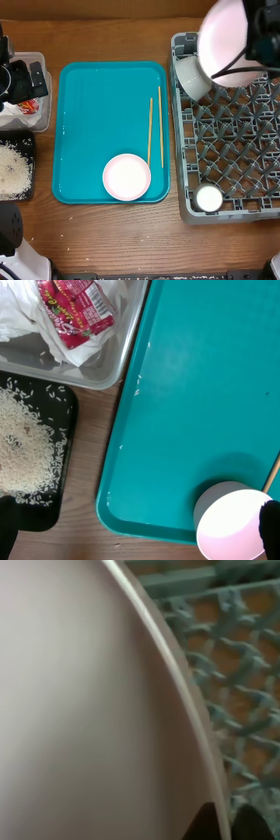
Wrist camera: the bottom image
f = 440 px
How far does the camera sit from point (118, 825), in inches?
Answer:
4.6
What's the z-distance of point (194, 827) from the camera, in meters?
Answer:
0.082
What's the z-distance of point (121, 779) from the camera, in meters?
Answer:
0.115
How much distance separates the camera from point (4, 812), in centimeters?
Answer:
13.2
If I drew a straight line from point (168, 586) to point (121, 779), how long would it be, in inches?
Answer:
12.7
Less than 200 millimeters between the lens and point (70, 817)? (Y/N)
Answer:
Y
